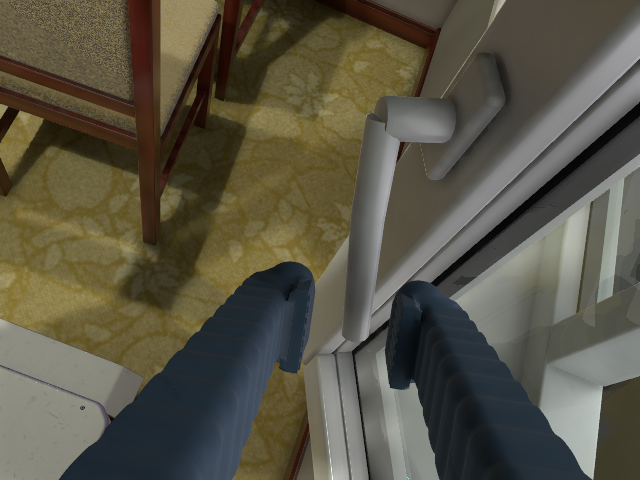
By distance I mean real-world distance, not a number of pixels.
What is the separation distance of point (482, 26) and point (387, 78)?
68.3 centimetres

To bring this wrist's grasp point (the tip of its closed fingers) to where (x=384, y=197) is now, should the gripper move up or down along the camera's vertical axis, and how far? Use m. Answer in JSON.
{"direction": "up", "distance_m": 0.061}

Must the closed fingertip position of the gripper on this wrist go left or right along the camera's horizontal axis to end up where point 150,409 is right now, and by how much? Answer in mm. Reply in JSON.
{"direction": "left", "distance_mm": 50}

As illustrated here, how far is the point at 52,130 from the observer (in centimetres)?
168.0

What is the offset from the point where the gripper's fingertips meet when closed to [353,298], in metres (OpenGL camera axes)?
(0.003, 0.010, -0.017)

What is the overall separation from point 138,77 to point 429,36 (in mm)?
1334

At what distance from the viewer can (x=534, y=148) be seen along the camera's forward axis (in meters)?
0.261

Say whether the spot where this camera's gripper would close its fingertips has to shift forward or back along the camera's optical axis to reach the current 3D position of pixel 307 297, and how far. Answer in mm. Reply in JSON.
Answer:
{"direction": "back", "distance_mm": 33}

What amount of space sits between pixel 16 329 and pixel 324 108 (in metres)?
1.085

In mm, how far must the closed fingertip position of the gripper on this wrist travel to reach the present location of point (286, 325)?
44

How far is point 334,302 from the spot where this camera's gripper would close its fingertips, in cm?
21.7

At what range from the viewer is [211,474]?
119mm

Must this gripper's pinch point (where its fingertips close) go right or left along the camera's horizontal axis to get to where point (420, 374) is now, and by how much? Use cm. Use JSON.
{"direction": "right", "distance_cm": 2.7}

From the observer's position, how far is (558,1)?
0.226 metres

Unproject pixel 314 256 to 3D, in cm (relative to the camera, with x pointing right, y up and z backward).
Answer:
(-1.5, -4.6, -171.1)

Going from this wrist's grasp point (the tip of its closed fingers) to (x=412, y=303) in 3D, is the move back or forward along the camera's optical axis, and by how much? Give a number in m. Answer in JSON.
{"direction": "back", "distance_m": 0.029}

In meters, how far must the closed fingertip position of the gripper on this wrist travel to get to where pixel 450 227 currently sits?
0.079

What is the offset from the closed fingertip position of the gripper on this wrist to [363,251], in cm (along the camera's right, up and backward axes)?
(0.7, 3.5, -0.3)

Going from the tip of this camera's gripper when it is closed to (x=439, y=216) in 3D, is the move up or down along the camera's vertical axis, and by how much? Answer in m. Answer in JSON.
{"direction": "up", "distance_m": 0.053}

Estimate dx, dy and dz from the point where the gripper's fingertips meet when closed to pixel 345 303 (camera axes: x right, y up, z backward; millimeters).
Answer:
(-1, 7, -23)
